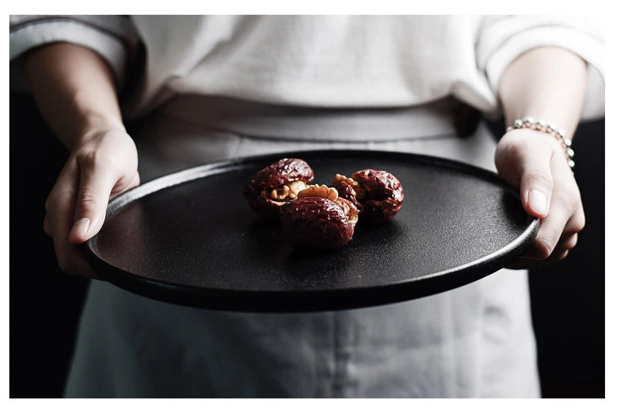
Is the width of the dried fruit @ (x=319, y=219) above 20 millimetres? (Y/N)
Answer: Y
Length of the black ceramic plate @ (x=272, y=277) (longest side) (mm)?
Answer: 270 millimetres
